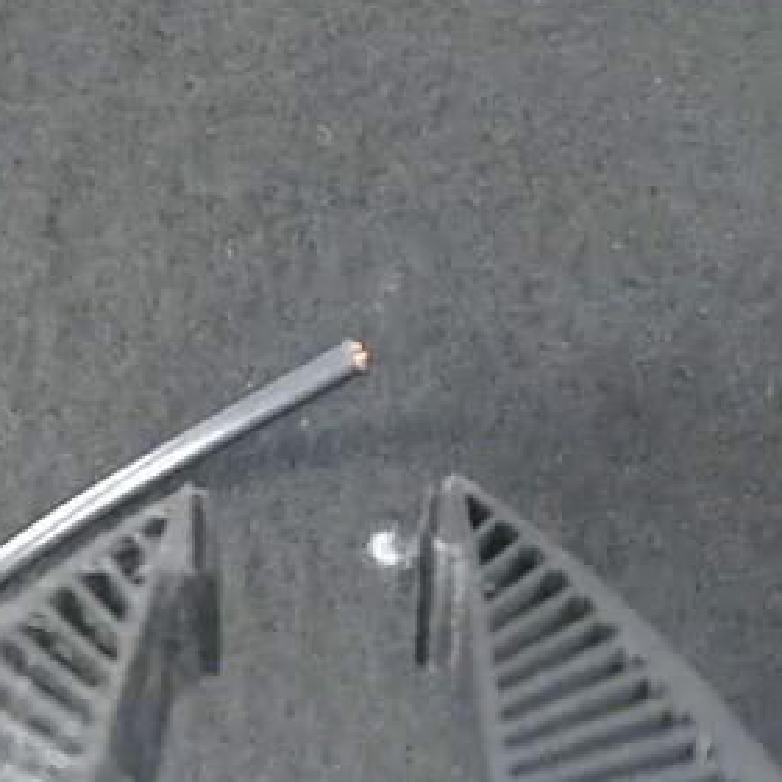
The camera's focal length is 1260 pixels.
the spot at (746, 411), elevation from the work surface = 0.0 inches.
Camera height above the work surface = 6.9 inches.
